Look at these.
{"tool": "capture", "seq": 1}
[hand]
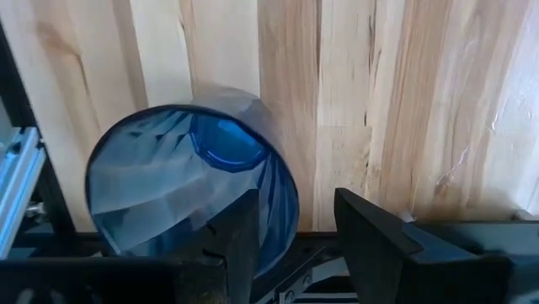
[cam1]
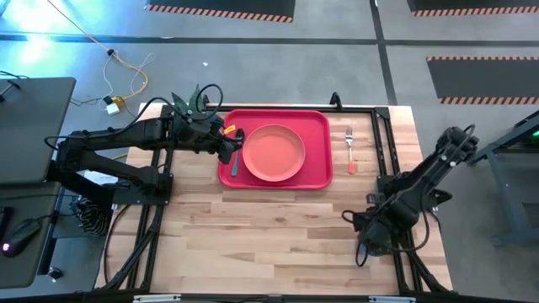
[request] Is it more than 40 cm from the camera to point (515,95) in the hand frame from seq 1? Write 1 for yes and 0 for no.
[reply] 0
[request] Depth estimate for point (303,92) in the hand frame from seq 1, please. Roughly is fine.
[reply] Along the camera's viewing axis, point (303,92) in the hand frame from seq 1 is 21 cm out.
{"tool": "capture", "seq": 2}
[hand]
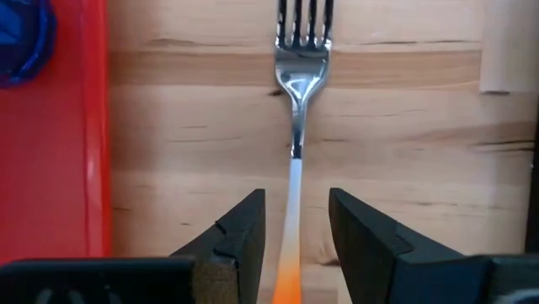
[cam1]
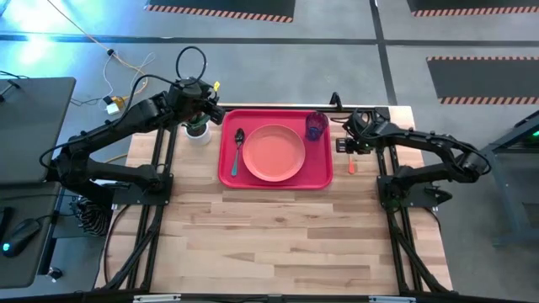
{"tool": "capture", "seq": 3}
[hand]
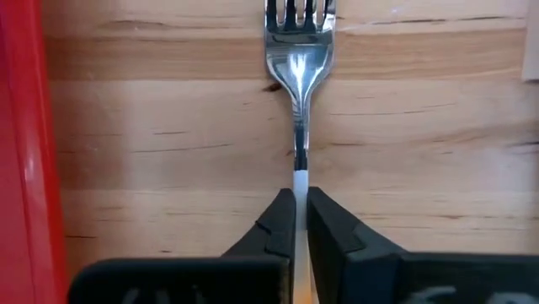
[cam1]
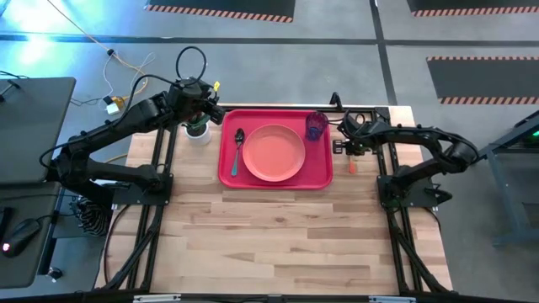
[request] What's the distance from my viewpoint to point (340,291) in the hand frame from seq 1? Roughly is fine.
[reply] Measured from the camera, point (340,291) in the hand frame from seq 1 is 25 cm away.
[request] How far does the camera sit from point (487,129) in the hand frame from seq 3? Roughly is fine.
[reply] From the look of it, point (487,129) in the hand frame from seq 3 is 11 cm from the camera.
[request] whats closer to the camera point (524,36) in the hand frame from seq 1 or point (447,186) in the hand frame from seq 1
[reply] Of point (524,36) in the hand frame from seq 1 and point (447,186) in the hand frame from seq 1, the camera is closer to point (524,36) in the hand frame from seq 1.
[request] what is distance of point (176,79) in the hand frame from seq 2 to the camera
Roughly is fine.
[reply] Point (176,79) in the hand frame from seq 2 lies at roughly 14 cm from the camera.
